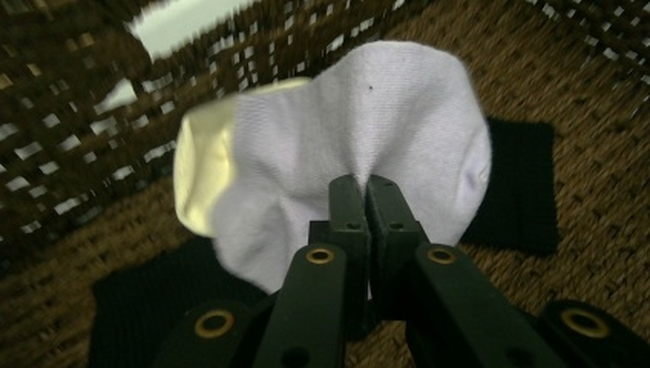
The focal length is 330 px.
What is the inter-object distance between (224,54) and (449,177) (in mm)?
117

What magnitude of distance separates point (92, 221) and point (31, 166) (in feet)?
0.158

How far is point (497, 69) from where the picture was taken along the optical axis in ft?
0.683

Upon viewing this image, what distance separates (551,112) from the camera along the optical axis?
0.197m

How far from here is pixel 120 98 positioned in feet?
0.467

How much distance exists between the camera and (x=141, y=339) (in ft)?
0.497

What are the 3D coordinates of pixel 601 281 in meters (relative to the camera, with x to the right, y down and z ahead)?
(0.137, 0.048, 0.164)

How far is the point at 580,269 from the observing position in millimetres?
166

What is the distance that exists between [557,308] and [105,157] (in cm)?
18.1

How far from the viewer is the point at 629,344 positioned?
0.051m

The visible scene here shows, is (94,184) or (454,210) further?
(94,184)

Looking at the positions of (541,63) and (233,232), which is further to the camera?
(541,63)

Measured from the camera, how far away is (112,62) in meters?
0.130

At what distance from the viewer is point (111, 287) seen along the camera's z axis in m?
0.156

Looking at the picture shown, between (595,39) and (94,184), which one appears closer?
(94,184)

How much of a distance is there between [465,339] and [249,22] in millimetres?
156

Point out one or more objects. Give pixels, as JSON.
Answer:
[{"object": "pale lavender sock", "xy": [368, 115]}]

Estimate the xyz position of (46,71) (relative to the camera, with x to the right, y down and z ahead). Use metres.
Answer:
(-0.100, -0.041, 0.119)
